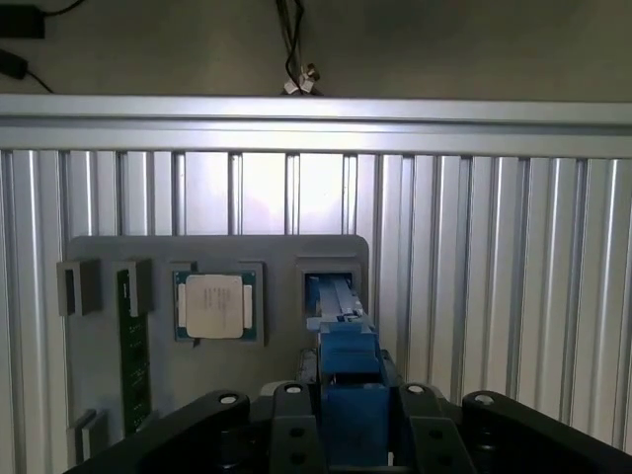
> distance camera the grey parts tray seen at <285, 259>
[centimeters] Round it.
around 26 centimeters
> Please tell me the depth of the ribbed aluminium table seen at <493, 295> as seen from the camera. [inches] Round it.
around 11 inches
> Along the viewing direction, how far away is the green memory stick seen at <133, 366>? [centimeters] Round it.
around 25 centimeters
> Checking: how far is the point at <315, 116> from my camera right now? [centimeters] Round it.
around 26 centimeters
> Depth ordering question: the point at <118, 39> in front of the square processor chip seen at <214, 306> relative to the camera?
no
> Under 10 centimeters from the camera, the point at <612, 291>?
no
